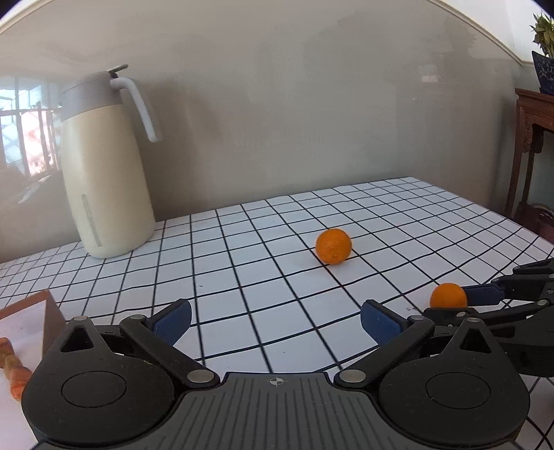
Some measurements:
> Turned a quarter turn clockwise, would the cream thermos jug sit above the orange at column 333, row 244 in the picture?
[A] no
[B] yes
B
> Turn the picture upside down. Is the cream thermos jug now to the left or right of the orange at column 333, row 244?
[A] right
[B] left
A
